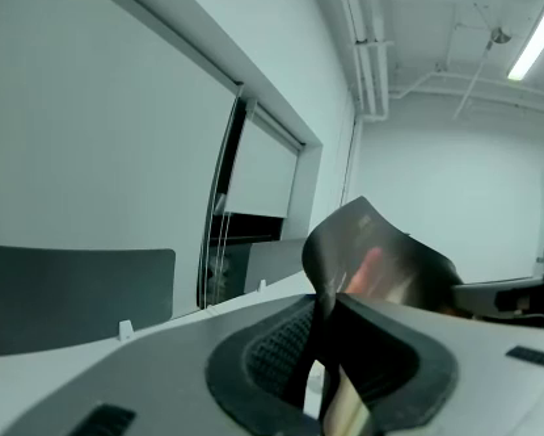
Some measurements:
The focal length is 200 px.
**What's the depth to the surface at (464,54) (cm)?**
around 119 cm

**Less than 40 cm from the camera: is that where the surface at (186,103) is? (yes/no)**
no

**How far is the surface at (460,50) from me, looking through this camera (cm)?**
around 117 cm

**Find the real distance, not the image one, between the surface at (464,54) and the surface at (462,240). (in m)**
around 2.58 m

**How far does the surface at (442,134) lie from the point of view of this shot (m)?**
around 1.96 m

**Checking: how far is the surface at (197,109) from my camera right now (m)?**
around 0.74 m

